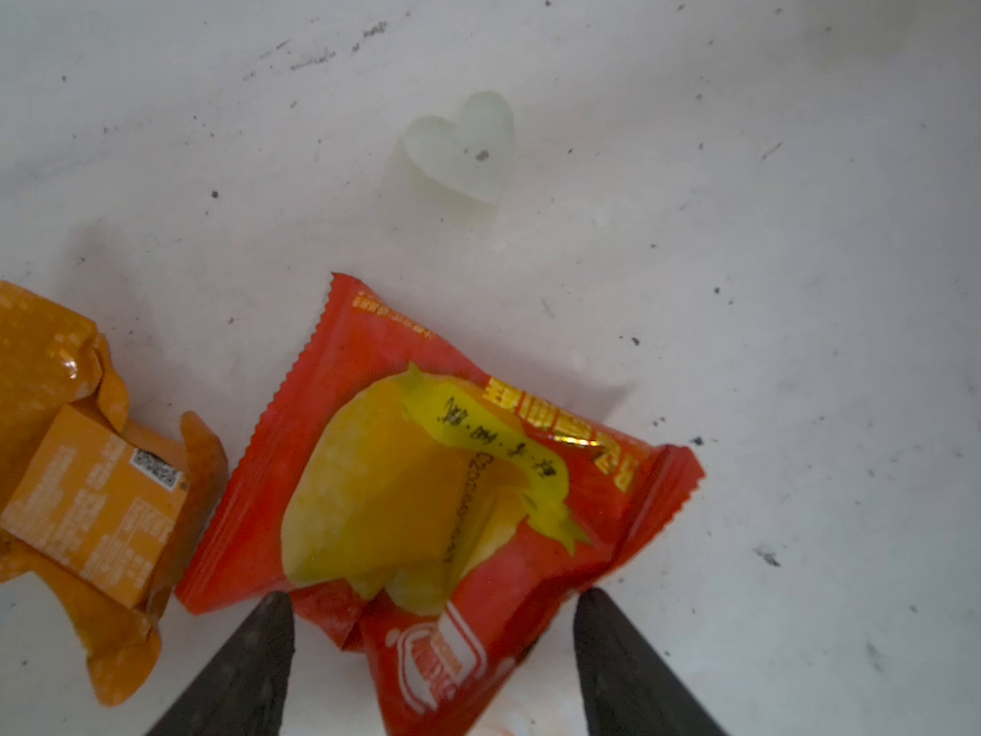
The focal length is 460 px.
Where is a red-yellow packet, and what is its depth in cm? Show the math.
Position in the image: (360, 528)
Endpoints: (241, 462), (548, 621)
Apparent span = sqrt((548 - 241)**2 + (621 - 462)**2) = 346 px
Physical span ~ 8.0 cm
Distance from the camera = focal length * physical span / apparent span = 460 * 8.0 / 346 = 10.6 cm
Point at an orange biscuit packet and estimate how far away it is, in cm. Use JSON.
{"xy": [30, 380], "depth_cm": 11.0}
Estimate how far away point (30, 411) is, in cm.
11.0
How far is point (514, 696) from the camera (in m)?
0.116
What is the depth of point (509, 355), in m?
0.131
